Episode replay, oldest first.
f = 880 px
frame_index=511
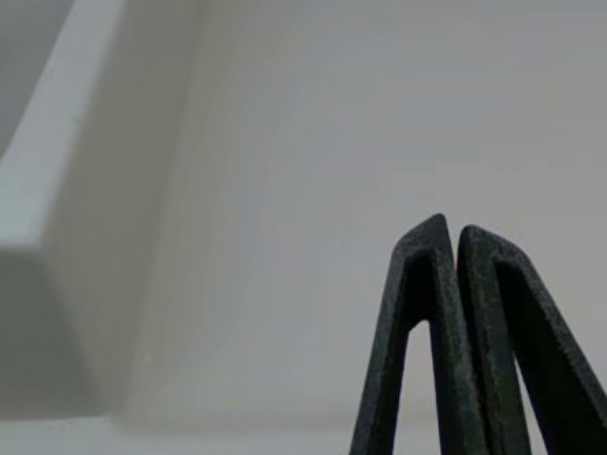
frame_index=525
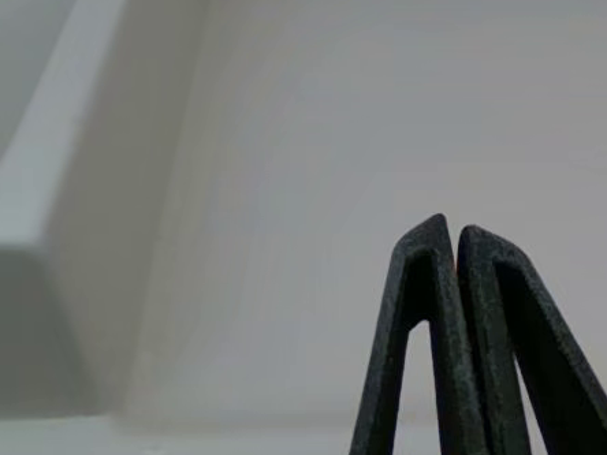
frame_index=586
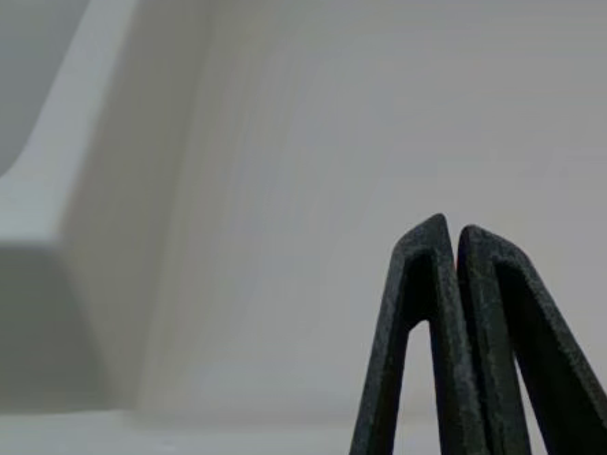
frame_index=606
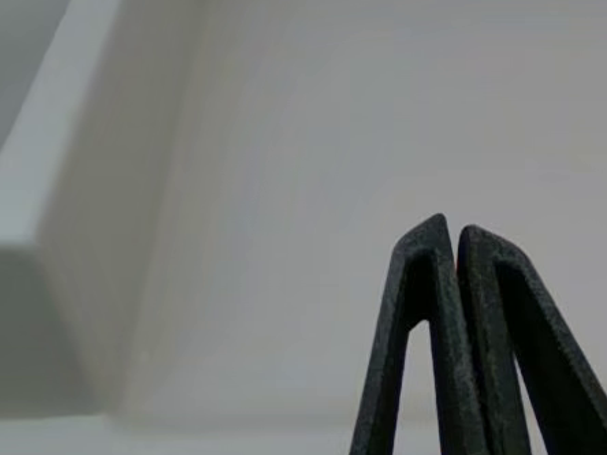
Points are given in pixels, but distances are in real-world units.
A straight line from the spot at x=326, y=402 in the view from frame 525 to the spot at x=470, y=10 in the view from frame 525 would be 7.9 in long.
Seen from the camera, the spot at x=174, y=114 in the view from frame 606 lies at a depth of 11.8 in.
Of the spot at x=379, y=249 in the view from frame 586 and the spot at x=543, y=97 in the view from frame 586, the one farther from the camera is the spot at x=543, y=97 in the view from frame 586.
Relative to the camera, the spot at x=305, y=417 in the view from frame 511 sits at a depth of 8.1 in.
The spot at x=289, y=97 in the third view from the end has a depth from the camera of 12.4 in.
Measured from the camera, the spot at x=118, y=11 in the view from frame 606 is 10.1 in away.
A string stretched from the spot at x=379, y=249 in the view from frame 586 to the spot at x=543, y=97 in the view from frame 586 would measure 3.8 in.
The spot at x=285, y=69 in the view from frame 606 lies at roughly 12.8 in from the camera.
